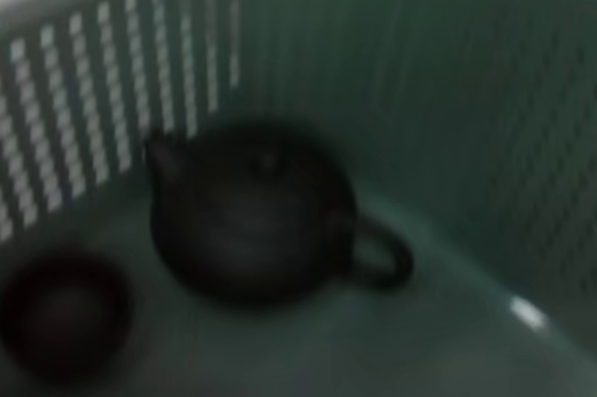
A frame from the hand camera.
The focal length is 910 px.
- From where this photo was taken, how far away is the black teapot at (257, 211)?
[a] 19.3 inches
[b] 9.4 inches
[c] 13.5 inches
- [c] 13.5 inches
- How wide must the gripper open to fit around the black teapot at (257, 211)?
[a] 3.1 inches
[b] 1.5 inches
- [a] 3.1 inches
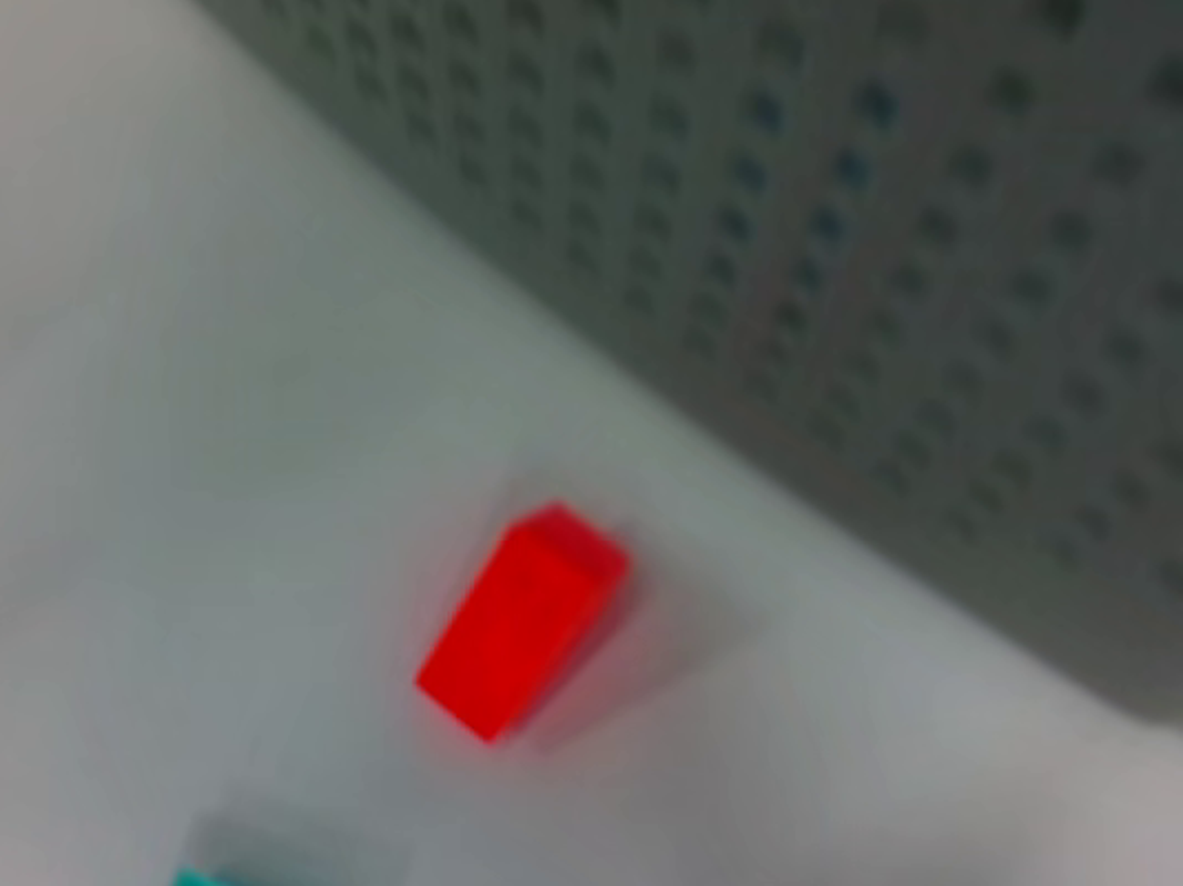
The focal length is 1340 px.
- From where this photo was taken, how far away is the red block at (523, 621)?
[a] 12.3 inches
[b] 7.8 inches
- [b] 7.8 inches
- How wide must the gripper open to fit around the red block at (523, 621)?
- 0.7 inches
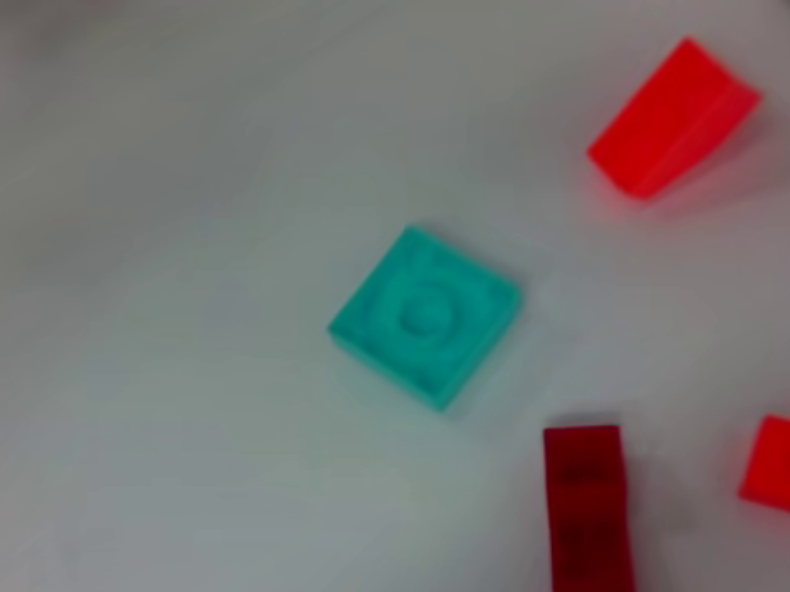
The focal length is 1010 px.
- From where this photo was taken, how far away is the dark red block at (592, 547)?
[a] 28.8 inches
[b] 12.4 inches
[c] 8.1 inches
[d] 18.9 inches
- [c] 8.1 inches
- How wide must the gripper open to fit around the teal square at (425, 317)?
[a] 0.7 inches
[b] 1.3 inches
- [b] 1.3 inches
